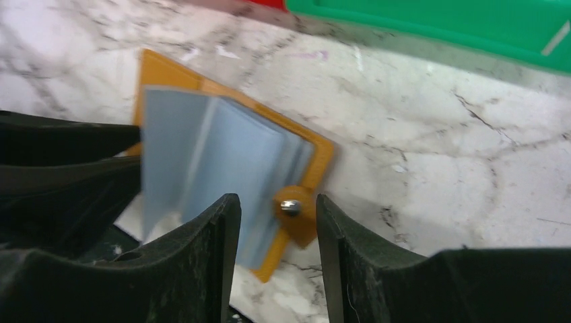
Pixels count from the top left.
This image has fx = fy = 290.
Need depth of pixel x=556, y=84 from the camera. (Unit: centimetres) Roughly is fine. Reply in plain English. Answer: I'd estimate 13 cm.
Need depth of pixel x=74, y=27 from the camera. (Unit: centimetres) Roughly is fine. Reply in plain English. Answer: I'd estimate 24 cm.
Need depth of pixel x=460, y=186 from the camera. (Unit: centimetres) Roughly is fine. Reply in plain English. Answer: I'd estimate 15 cm.
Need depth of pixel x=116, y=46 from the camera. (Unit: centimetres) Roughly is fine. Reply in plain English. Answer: I'd estimate 23 cm.
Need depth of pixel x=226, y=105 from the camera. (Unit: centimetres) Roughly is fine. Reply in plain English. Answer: I'd estimate 17 cm.
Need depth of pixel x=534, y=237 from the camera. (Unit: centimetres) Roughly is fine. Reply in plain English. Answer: I'd estimate 14 cm.
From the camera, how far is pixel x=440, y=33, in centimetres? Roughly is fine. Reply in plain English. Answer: 11 cm from the camera.
